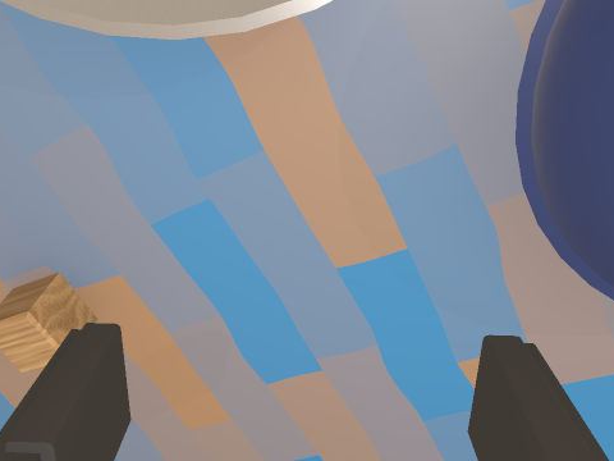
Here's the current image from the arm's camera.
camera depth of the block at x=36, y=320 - 18.2 centimetres.
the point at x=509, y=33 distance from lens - 13.6 centimetres.
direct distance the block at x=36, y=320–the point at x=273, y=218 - 8.3 centimetres.
